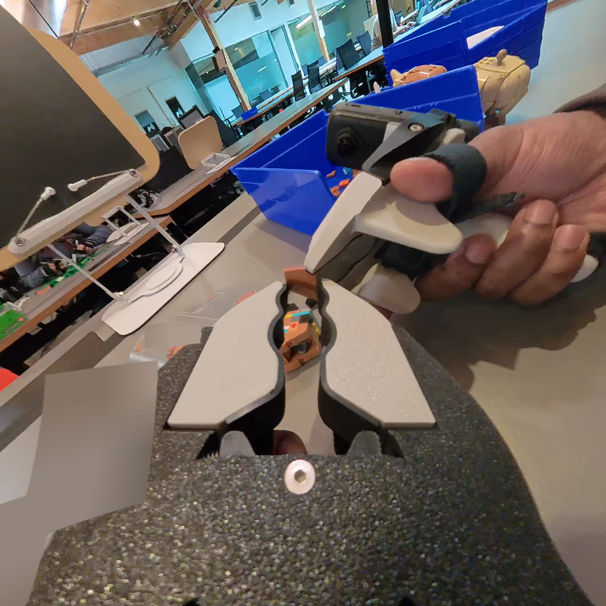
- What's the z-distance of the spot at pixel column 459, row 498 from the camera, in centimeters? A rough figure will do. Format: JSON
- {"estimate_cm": 5}
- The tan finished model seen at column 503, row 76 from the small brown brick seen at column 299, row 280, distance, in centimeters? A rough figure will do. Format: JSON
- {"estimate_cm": 40}
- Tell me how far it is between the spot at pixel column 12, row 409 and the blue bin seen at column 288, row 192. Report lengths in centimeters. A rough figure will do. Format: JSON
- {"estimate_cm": 49}
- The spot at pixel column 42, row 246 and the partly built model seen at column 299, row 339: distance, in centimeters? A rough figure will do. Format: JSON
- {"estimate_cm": 44}
